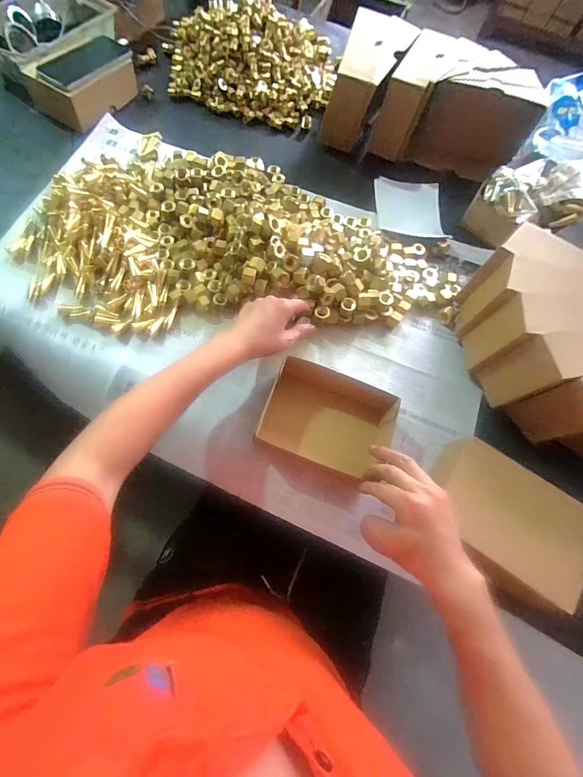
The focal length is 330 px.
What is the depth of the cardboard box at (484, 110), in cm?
56.9
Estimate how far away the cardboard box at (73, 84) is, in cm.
62.1
